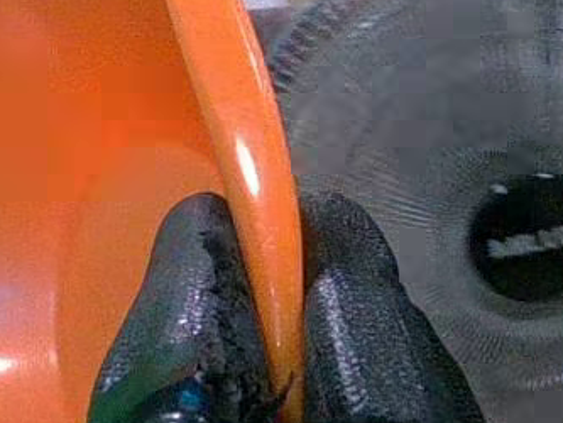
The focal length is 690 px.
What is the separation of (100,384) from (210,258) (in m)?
0.017

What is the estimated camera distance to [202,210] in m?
0.081

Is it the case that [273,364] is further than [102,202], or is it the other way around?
[102,202]

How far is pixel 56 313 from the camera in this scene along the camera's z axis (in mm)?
201

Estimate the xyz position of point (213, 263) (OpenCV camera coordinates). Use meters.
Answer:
(-0.007, 0.005, 0.071)

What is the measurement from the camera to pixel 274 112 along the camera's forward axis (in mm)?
77

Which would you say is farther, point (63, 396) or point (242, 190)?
point (63, 396)

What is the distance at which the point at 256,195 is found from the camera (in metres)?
0.072

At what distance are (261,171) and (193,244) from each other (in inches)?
0.42

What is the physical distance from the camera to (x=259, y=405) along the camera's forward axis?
0.065 metres

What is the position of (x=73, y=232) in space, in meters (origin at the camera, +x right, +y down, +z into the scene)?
(-0.060, 0.006, 0.193)

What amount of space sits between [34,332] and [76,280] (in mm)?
26

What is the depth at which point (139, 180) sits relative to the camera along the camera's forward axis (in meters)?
0.166

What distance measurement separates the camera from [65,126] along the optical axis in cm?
18.0

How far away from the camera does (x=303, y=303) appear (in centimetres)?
7.2

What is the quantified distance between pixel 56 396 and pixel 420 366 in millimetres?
162
